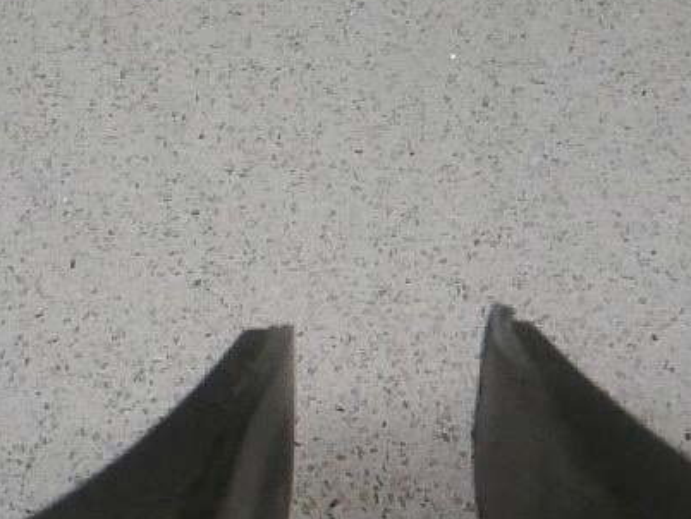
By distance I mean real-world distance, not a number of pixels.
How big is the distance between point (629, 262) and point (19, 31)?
28.0 centimetres

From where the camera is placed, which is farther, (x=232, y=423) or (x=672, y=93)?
(x=672, y=93)

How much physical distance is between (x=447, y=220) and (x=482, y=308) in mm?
37

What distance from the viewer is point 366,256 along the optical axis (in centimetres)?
31.1

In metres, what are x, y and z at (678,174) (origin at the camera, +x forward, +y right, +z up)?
(0.313, 0.125, 0.032)

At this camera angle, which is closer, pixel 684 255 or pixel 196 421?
pixel 196 421

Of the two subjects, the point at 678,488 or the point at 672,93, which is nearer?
the point at 678,488

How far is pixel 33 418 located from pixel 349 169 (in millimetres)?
142

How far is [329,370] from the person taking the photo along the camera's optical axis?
0.962 feet

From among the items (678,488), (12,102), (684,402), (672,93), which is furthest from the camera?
(12,102)

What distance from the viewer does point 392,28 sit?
35.9 centimetres

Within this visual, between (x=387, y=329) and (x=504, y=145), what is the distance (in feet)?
0.290

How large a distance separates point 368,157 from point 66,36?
0.152 meters

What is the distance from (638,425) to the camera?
8.8cm

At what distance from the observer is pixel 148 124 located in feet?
1.142

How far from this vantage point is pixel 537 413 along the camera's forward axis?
0.308 ft

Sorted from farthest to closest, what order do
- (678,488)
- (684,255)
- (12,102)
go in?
(12,102), (684,255), (678,488)

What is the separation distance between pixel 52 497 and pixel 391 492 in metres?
0.108

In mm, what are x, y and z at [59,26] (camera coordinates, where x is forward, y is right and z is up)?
(378, -128, 105)

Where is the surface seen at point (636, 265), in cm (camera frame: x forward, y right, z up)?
(29.8, 10.4, -0.2)

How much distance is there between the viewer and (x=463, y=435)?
279 millimetres

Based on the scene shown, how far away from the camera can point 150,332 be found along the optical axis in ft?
1.003

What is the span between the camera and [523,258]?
30.4 cm
